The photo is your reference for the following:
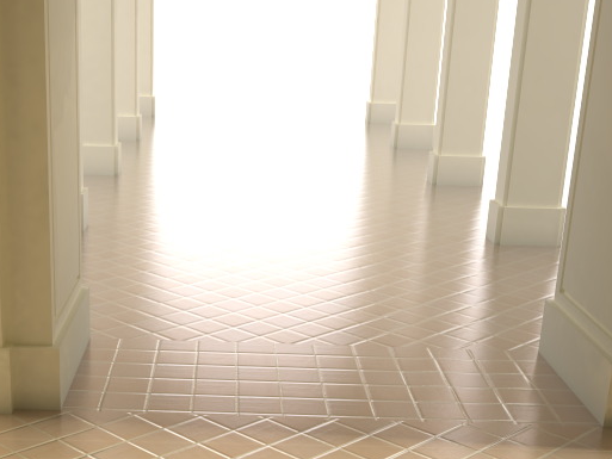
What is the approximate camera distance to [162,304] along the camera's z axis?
9.00 metres

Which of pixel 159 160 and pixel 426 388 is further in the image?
pixel 159 160

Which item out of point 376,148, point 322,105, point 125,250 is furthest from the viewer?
point 322,105

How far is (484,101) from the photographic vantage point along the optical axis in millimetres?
15522

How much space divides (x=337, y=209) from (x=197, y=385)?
6668 millimetres

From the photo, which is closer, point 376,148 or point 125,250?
point 125,250

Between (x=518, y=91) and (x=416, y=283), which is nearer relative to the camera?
(x=416, y=283)

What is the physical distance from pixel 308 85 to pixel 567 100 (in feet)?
69.1

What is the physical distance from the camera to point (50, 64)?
20.7 feet

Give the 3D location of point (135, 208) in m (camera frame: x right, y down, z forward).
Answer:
(-2.14, -0.27, 13.07)

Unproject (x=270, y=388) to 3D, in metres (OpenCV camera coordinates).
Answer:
(-0.25, 1.10, 7.16)

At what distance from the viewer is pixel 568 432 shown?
6.70 metres

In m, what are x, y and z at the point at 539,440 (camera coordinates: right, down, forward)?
(1.45, 1.32, 6.54)

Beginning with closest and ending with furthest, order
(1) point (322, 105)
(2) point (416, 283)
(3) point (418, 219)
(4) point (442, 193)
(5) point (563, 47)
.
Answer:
(2) point (416, 283) → (5) point (563, 47) → (3) point (418, 219) → (4) point (442, 193) → (1) point (322, 105)

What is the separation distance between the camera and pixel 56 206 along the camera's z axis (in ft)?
21.7

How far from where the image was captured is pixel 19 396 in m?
6.52

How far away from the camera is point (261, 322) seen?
865cm

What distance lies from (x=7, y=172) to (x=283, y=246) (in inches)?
212

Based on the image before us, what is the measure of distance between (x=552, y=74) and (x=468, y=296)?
3116mm

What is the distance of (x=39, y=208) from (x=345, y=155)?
1219 centimetres

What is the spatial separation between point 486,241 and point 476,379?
15.4ft

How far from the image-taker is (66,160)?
699 cm

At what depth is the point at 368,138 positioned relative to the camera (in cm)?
2054
